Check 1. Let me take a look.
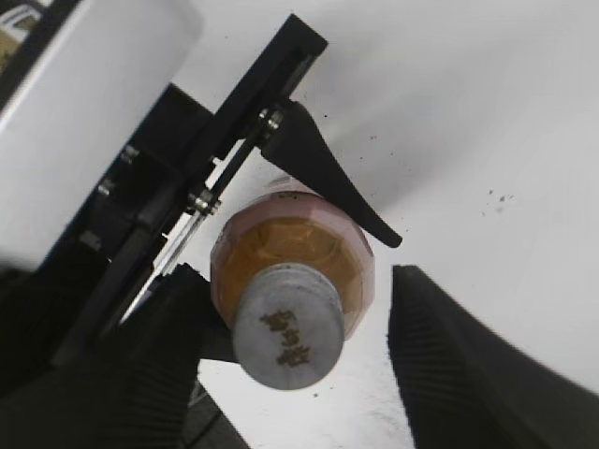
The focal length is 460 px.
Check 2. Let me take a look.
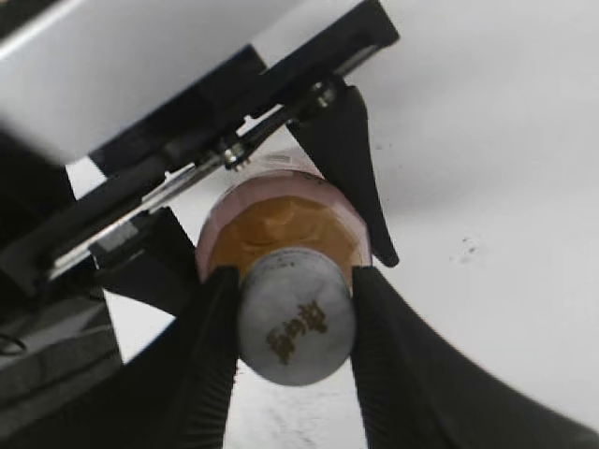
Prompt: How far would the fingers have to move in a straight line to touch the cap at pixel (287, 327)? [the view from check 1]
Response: About 0.008 metres

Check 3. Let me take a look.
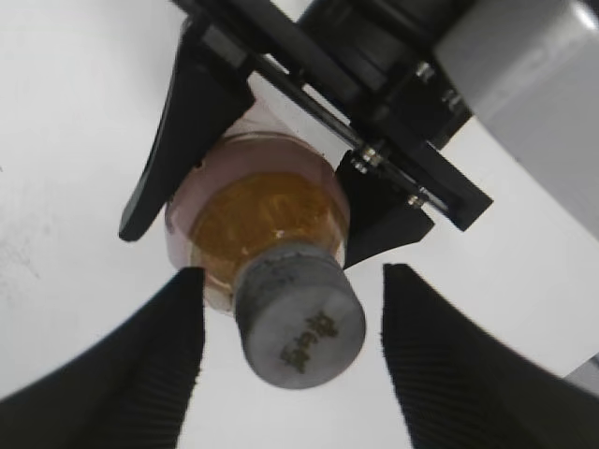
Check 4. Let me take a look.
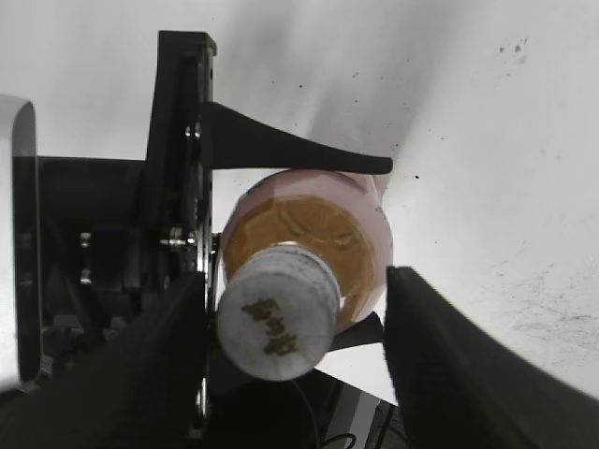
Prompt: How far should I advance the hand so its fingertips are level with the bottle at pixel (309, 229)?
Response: About 0.027 metres

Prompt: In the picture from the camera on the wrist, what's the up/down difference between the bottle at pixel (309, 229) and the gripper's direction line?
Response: Up by 0.008 metres

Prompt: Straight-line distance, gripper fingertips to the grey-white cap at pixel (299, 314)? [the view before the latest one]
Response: About 0.023 metres

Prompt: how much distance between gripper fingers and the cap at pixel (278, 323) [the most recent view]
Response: About 0.013 metres

